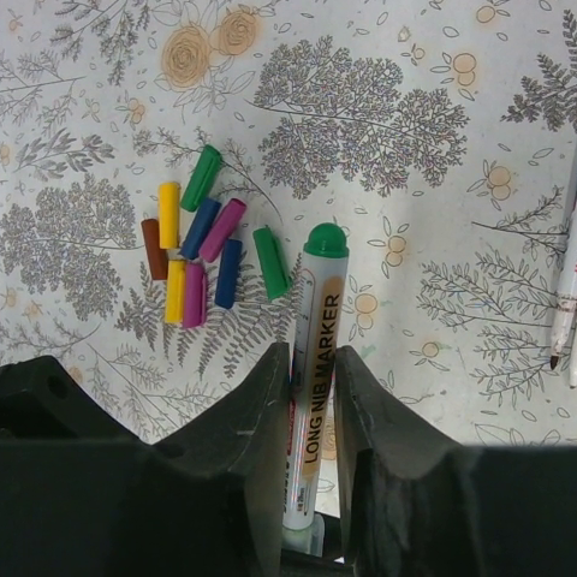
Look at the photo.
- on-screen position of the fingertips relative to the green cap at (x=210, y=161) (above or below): below
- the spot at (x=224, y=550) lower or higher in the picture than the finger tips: lower
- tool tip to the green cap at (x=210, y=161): 8.1 inches
